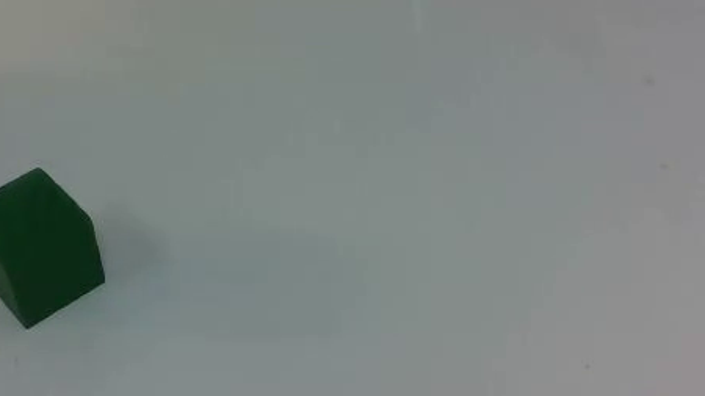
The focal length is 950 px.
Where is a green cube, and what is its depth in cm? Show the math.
Position in the image: (30, 237)
Edge pixels: (2, 188), (68, 304)
Size in the image = sqrt((68 - 2)**2 + (304 - 188)**2) = 133 px
Physical size ~ 6.7 cm
Distance from the camera = focal length * physical size / size in the image = 950 * 6.7 / 133 = 47.9 cm
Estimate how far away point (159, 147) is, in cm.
56.7
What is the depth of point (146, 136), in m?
0.573
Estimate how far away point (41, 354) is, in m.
0.473
